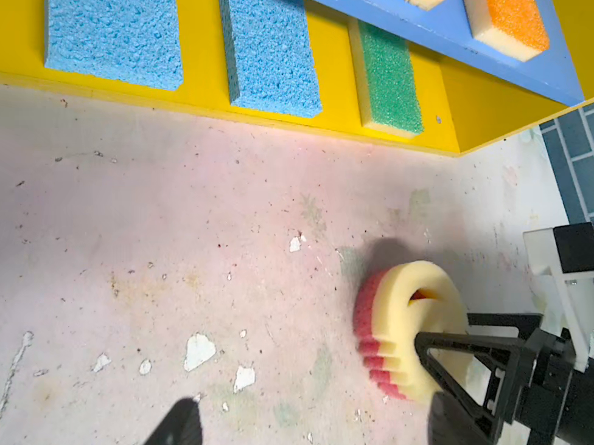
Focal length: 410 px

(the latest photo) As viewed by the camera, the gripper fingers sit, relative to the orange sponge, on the left.
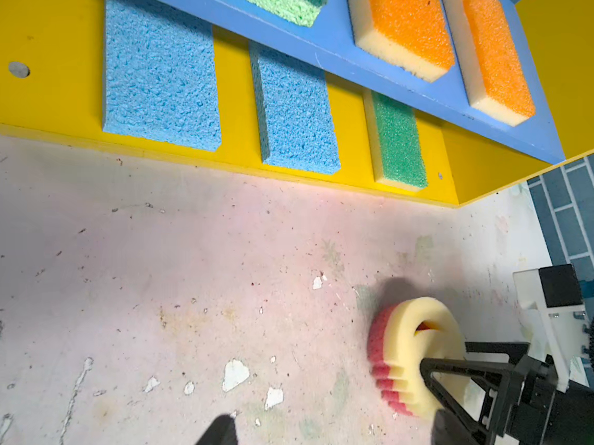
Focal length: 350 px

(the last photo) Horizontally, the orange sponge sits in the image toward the right.
